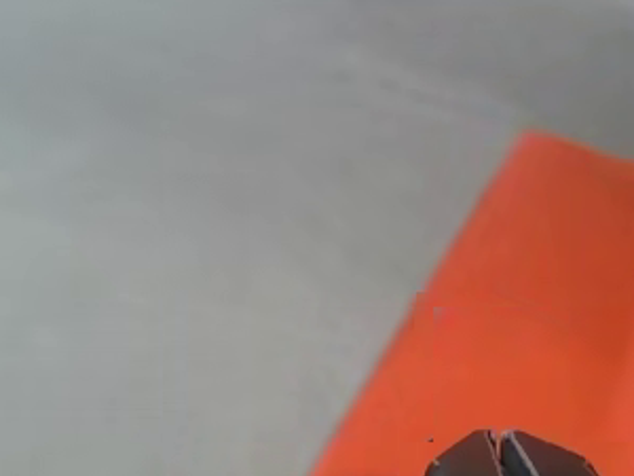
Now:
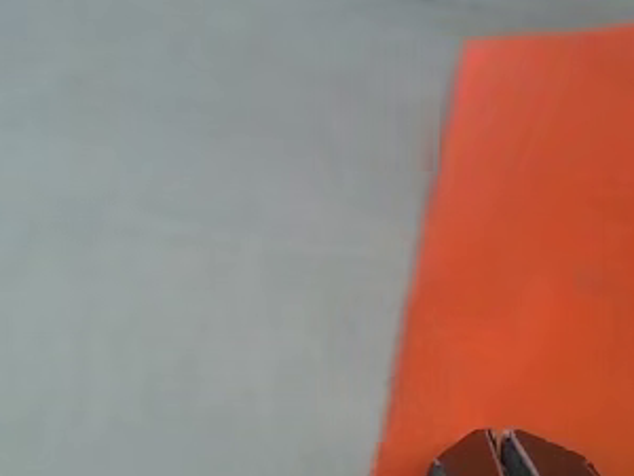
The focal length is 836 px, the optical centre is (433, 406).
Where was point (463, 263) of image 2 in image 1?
[431, 342]
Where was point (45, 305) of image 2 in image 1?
[49, 355]
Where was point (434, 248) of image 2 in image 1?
[405, 326]
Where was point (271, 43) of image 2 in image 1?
[272, 118]
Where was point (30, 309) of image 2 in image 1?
[35, 359]
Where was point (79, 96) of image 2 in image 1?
[92, 158]
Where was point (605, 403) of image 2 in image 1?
out of view
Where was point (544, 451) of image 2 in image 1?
on the gripper
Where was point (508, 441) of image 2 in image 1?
on the gripper
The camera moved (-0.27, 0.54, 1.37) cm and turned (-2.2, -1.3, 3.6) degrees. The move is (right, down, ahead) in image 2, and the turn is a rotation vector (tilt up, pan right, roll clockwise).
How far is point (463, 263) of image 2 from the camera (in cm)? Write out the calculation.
Same point in image 1: (431, 342)
Lens distortion: small
Without the rotation = (431, 342) rotated by (2.2, 1.3, -3.6) degrees = (445, 309)
Shift in y = 309 - 263 = 46 px
Pixels from centre = 309 - 406 = -97 px
Depth = (focal length * move down - pixels from centre * move ahead) / shift = (836 * 0.54 - (-97) * 1.37) / 46 = (451.44 - (-132.89)) / 46 = 584.33 / 46 = 12.7 cm
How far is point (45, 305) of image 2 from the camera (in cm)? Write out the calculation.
Same point in image 1: (49, 355)
Lens distortion: small
Without the rotation = (49, 355) rotated by (2.2, 1.3, -3.6) degrees = (67, 347)
Shift in y = 347 - 305 = 42 px
Pixels from centre = 347 - 406 = -59 px
Depth = (focal length * move down - pixels from centre * move ahead) / shift = (836 * 0.54 - (-59) * 1.37) / 42 = (451.44 - (-80.83)) / 42 = 532.27 / 42 = 12.7 cm
